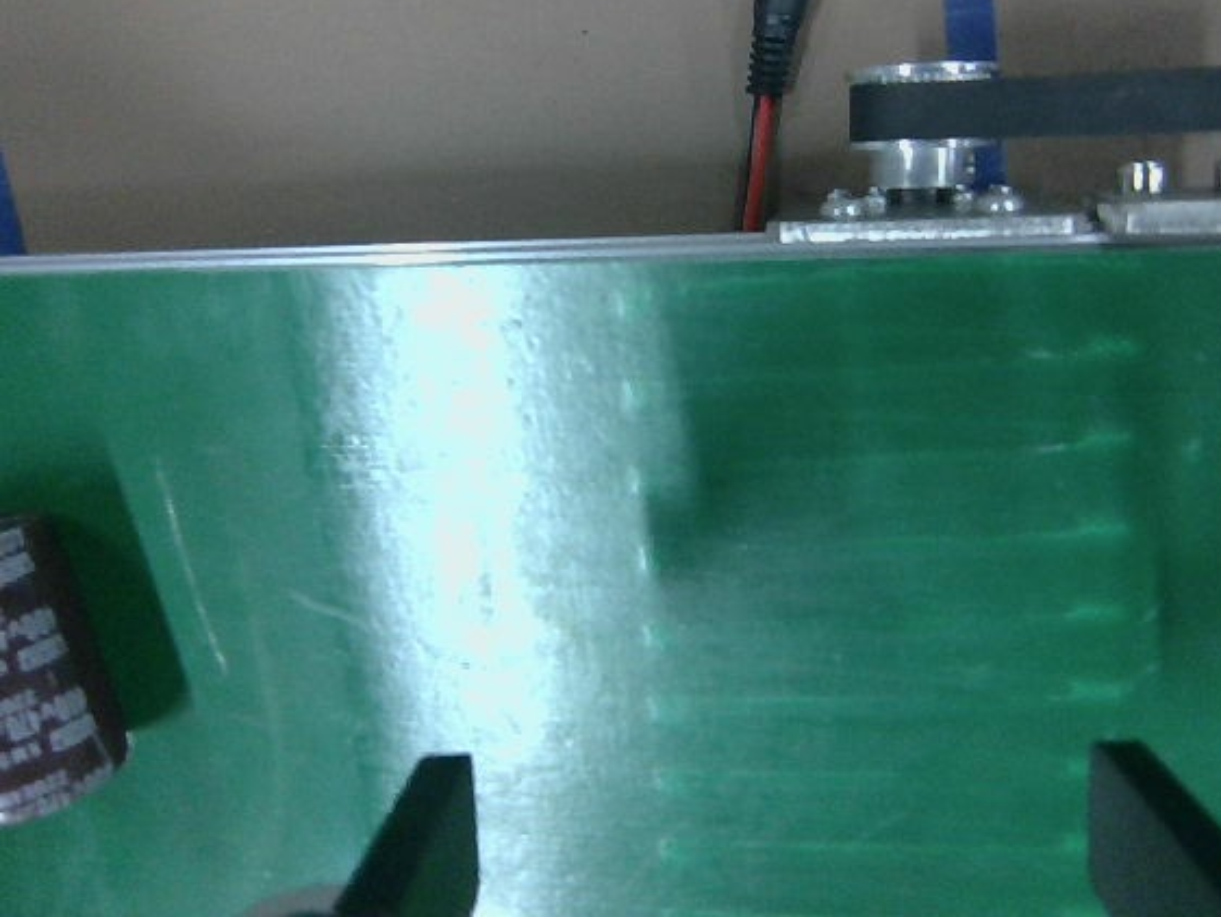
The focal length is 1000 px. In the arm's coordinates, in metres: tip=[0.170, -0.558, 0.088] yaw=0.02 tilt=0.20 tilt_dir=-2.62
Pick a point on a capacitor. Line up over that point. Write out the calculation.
Capacitor: pixel (59, 711)
Spot straight below the gripper: (787, 706)
Gap right in the picture ≈ -0.141 m
Gap up in the picture ≈ -0.006 m
Picture right, in the arm's axes = (cos(yaw), sin(yaw)) = (cos(0.02), sin(0.02)) = (1.000, 0.020)
Picture up, in the arm's axes = (-sin(yaw), cos(yaw)) = (-0.020, 1.000)
Move = gap right × picture right + gap up × picture up = -0.141 × (1.000, 0.020) + (-0.006) × (-0.020, 1.000) = (-0.141, -0.009) m
New position = tip + move = (0.170, -0.558) + (-0.141, -0.009) = (0.029, -0.567) m
Distance to move = √((-0.141)² + (-0.009)²) = 0.141 m
Lined up before the move (within 0.02 m)? 0.141 ≥ 0.02, so no
